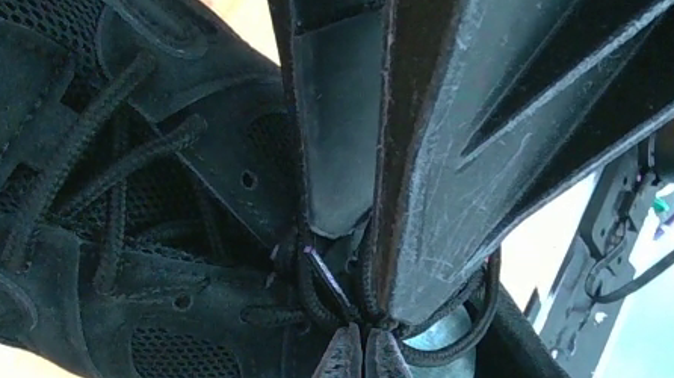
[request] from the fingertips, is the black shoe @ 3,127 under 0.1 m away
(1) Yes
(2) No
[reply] 1
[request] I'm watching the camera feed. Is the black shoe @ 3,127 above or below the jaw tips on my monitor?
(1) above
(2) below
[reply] 1
